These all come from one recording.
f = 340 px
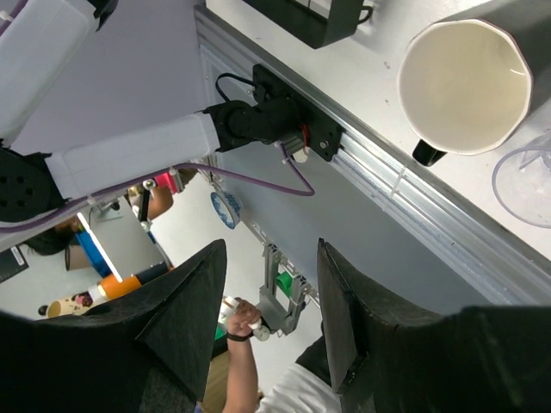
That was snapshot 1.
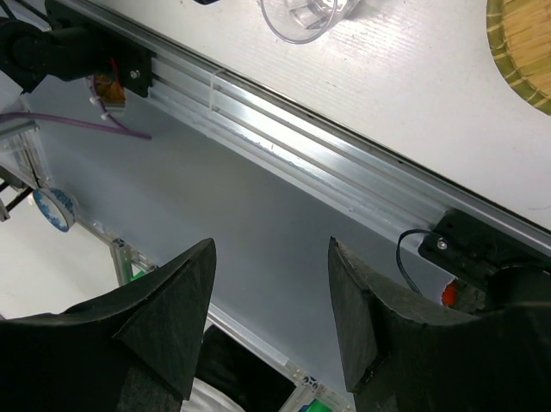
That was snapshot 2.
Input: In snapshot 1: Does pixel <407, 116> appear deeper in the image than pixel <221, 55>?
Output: No
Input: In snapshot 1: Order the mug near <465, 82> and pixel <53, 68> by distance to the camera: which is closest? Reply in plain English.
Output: Going with the mug near <465, 82>.
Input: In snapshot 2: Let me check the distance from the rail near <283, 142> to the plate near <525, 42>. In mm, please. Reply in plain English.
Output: Approximately 243 mm.
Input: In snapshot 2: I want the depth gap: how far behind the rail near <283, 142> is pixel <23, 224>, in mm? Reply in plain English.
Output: Pixel <23, 224> is farther by 1833 mm.
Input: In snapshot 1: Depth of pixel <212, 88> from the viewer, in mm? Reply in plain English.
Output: 735 mm or so.
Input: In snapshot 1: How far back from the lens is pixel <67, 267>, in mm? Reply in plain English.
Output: The camera is 2501 mm from pixel <67, 267>.
